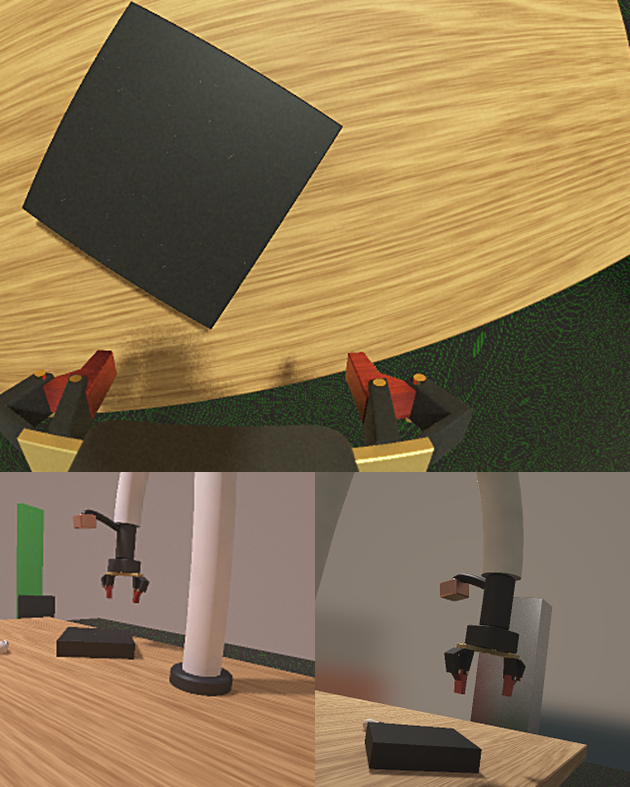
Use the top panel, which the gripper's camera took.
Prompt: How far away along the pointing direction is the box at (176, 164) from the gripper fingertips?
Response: roughly 2.6 inches

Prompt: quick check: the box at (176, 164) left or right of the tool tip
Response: left

